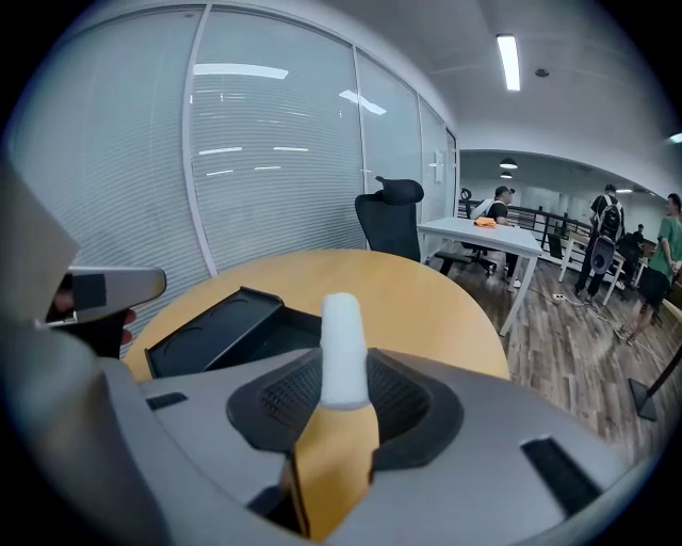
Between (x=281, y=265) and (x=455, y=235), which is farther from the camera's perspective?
(x=455, y=235)

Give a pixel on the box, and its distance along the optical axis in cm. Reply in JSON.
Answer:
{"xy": [229, 325], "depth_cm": 22.3}

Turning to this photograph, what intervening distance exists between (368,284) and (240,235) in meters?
0.63

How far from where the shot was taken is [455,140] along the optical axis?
233.0 centimetres

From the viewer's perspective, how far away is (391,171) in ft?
4.10

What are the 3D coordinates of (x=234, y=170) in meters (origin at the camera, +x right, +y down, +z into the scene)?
(-0.485, -0.457, 0.565)

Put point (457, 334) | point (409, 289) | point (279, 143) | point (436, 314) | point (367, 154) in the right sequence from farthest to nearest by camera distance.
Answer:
point (367, 154) > point (279, 143) > point (409, 289) > point (436, 314) > point (457, 334)

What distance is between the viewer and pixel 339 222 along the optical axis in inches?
41.20

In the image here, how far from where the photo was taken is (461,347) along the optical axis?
0.23m

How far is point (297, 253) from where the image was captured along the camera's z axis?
2.603ft

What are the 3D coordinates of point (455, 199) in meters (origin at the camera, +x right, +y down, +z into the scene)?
(2.399, -1.583, 2.926)

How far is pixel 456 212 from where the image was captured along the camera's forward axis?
3.07 m

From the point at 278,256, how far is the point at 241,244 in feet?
0.62

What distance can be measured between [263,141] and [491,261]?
117.29 inches

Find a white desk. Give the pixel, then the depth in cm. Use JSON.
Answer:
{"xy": [485, 236], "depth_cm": 89.7}

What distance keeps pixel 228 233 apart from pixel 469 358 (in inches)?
35.47

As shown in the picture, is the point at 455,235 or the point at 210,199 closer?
the point at 210,199

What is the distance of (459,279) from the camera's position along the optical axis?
6.067 ft

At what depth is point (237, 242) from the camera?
0.67 metres
